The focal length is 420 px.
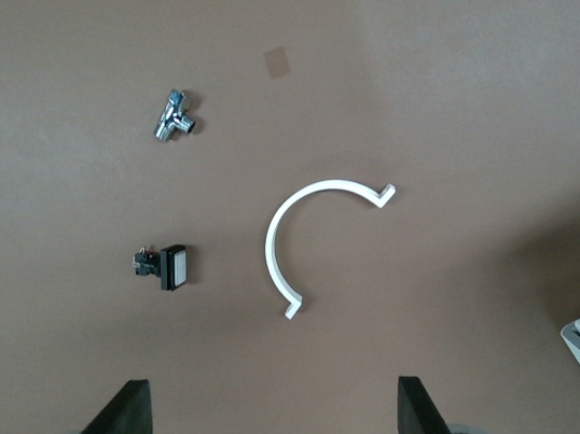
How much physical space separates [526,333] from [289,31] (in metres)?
0.45

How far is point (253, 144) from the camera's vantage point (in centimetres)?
49.0

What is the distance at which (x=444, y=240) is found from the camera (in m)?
0.48

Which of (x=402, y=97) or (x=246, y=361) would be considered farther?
(x=246, y=361)

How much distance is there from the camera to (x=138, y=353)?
1.803ft

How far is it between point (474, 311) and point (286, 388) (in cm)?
25.7

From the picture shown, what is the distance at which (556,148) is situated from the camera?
17.98 inches

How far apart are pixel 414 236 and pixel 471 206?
73 mm

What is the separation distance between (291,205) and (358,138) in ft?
0.36

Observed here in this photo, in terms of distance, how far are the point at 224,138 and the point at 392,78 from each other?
20.2cm

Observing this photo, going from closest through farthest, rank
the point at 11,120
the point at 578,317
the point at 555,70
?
the point at 555,70, the point at 578,317, the point at 11,120

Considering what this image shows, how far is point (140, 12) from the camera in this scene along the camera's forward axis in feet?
1.57

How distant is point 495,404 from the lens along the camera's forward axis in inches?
20.15

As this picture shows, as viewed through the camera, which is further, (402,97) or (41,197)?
(41,197)

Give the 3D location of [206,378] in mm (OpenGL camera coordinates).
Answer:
(-110, -213, -546)

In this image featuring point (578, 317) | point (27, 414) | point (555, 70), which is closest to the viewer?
point (555, 70)

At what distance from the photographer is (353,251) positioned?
0.50 m

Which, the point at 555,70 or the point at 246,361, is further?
the point at 246,361

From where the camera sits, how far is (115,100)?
0.50 m

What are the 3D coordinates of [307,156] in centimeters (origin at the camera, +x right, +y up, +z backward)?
(2.1, 7.0, -48.6)

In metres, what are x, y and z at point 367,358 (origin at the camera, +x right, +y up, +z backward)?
(0.097, -0.178, -0.518)

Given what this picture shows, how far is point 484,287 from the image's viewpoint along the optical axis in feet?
1.61

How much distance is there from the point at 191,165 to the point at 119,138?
9.2 cm
